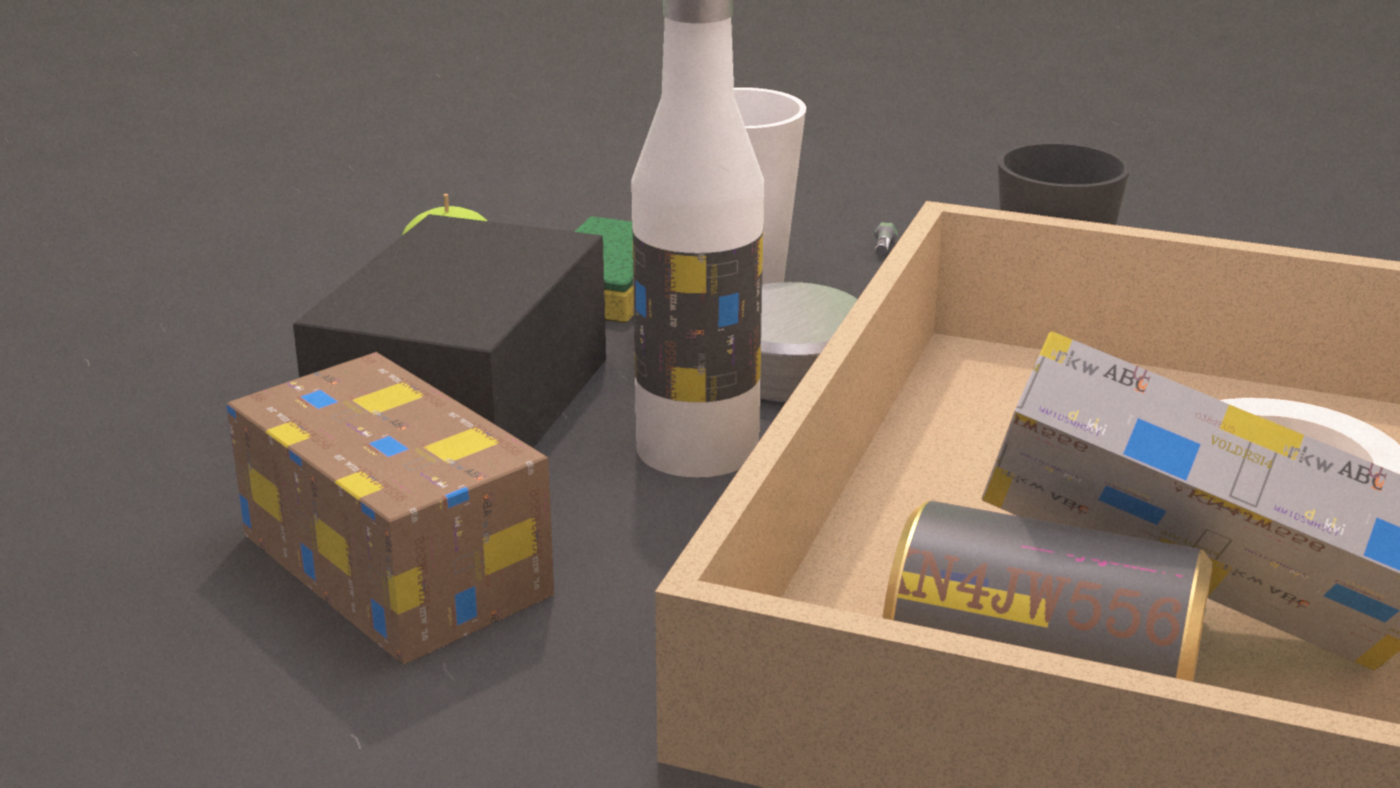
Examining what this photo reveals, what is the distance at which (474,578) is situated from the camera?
27.47 inches

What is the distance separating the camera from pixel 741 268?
780 mm

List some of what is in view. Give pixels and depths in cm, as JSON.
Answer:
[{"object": "bottle", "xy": [697, 258], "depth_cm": 77.0}, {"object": "bolt", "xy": [884, 237], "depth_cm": 106.1}]

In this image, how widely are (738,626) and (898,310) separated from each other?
30.0cm

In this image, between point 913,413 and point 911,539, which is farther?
point 913,413

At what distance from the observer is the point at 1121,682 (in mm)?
556

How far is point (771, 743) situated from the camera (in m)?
0.614

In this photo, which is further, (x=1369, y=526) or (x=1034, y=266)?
(x=1034, y=266)

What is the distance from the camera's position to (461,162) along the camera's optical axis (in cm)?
120.9

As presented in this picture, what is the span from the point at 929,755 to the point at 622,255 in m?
0.469

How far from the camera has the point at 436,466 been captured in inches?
27.31

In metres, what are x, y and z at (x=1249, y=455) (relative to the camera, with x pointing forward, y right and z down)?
(0.621, 0.197, 0.022)

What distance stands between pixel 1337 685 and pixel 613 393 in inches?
15.19

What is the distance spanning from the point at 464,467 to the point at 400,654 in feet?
0.256

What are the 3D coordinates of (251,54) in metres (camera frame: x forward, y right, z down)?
(1.441, -0.373, -0.282)

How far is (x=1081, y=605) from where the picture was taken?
0.609 m

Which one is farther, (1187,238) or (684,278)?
(1187,238)

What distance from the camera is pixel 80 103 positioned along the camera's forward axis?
1.325 m
